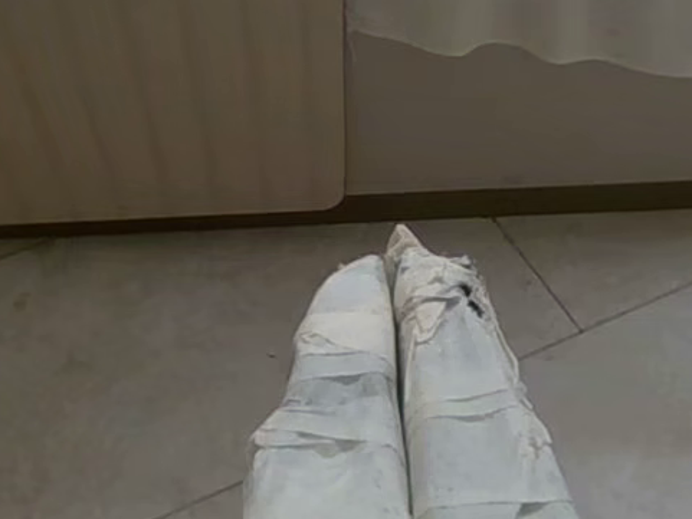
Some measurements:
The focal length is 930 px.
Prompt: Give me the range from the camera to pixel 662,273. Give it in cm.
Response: Around 92.0 centimetres.

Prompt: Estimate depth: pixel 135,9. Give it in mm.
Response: It's about 720 millimetres away.

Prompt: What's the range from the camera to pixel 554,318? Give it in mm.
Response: Pixel 554,318 sits about 889 millimetres away.

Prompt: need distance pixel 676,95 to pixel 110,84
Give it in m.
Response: ~0.492 metres

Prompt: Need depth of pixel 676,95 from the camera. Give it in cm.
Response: Somewhere near 83.7 centimetres.

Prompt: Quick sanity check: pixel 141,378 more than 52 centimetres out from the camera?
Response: Yes

